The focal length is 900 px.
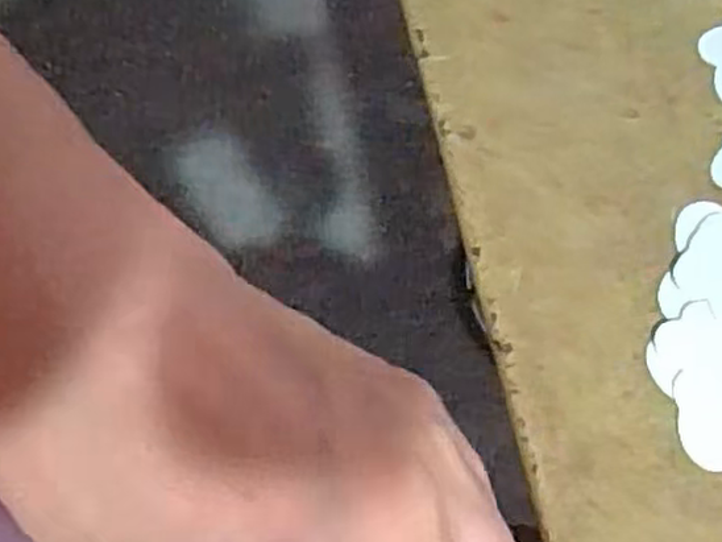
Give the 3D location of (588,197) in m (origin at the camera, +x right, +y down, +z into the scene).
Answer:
(0.074, -0.024, 0.287)

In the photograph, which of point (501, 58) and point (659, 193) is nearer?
point (659, 193)

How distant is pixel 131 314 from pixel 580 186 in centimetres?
16.6

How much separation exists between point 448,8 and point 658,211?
110mm

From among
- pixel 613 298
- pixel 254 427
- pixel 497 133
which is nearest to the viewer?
pixel 254 427

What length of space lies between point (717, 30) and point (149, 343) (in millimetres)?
234

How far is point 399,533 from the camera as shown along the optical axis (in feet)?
0.52

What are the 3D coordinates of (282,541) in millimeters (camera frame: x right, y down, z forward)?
(-13, 47, 154)

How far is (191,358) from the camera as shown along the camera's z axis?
0.17 m

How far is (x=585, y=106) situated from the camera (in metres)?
0.30

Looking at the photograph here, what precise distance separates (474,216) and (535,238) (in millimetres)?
21

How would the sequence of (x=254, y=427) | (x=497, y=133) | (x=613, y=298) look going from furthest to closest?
(x=497, y=133)
(x=613, y=298)
(x=254, y=427)

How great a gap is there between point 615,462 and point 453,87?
142mm

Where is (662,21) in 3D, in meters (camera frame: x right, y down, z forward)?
(0.106, -0.088, 0.313)

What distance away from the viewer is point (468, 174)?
0.30 metres

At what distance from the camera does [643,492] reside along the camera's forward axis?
23.9cm

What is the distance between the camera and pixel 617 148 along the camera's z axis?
0.964 feet

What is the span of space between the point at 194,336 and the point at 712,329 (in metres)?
0.16

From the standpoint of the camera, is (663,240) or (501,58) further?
(501,58)

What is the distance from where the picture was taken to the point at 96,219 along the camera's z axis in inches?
7.73

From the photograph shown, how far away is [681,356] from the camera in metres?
0.26

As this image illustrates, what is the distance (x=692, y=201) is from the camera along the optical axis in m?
0.28

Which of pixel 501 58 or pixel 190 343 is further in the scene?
pixel 501 58
